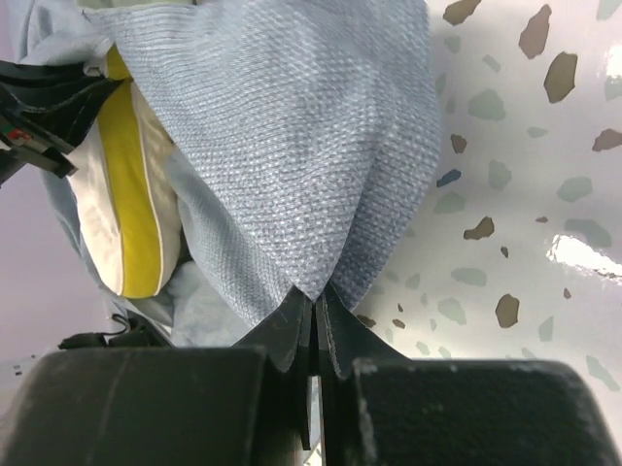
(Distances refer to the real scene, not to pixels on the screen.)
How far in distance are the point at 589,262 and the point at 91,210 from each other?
40.5 centimetres

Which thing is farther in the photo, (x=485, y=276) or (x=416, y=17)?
(x=485, y=276)

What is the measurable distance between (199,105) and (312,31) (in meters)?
0.053

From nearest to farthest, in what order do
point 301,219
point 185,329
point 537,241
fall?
point 301,219 → point 537,241 → point 185,329

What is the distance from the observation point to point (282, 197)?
12.8 cm

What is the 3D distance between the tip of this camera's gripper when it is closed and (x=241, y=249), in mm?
86

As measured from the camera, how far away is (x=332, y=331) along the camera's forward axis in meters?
0.089

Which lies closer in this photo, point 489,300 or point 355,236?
point 355,236

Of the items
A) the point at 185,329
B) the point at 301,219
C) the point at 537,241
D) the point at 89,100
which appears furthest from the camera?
the point at 185,329

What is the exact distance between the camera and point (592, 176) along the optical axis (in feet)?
0.544

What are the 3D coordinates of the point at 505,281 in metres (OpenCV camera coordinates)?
(0.101, 0.023, 0.204)

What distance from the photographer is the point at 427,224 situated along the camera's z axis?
9.10 inches

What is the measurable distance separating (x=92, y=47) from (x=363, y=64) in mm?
244

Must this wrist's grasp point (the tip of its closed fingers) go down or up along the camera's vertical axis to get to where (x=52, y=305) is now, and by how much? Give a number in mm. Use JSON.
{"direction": "down", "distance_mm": 127}

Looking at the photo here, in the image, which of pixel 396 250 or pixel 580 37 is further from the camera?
pixel 396 250

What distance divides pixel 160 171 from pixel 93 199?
0.243 ft

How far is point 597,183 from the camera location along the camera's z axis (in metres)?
0.165

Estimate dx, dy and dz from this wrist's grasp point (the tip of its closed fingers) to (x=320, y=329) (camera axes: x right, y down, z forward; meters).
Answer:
(0.002, 0.004, -0.056)

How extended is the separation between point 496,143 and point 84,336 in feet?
2.194

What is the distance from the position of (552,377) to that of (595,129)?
172 millimetres

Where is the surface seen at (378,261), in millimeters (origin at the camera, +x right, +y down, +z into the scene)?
(22, 8, 139)

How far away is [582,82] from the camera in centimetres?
16.0

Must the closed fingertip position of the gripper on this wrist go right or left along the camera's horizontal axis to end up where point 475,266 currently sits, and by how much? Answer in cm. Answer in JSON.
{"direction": "right", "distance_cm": 9.0}

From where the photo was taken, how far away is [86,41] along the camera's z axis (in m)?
0.274

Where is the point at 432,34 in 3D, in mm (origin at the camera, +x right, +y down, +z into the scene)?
(61, -109, 201)

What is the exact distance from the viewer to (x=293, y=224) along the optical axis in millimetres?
125

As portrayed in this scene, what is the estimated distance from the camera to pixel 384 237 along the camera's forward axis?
0.447 ft
